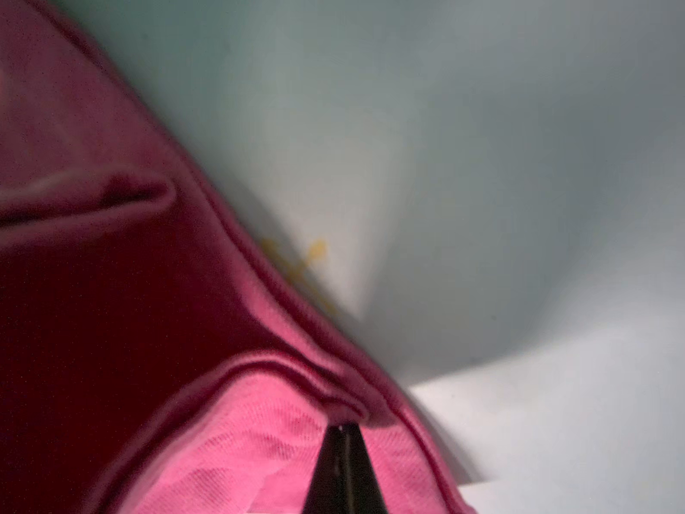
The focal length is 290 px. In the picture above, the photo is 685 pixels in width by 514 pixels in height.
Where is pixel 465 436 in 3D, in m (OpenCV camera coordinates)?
(0.039, 0.052, 0.092)

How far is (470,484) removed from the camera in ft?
0.342

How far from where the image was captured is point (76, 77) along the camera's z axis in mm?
61

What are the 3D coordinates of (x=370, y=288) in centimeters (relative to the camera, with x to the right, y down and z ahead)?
(0.7, 0.8, 7.5)

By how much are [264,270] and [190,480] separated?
9.0 centimetres

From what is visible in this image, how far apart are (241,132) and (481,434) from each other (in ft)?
0.338

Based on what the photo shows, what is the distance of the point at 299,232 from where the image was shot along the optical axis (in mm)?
72

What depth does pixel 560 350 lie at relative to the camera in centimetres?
6.8

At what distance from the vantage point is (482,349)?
7.4cm

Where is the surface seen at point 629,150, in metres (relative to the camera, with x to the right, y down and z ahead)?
(0.045, -0.016, 0.048)

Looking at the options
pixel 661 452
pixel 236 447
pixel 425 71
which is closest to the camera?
pixel 425 71

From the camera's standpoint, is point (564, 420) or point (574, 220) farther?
point (564, 420)

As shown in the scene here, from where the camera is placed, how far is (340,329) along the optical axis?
0.273 feet

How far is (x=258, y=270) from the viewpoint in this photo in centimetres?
7.6

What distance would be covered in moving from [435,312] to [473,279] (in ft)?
0.041

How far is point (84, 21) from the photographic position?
59 millimetres

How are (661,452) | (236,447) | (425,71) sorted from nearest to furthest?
(425,71) → (661,452) → (236,447)

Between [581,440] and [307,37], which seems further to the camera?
[581,440]

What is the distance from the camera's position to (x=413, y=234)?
0.211 feet

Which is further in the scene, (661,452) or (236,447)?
(236,447)

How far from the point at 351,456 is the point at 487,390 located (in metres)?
0.040

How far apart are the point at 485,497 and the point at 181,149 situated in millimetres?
143

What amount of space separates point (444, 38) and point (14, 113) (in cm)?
9.0
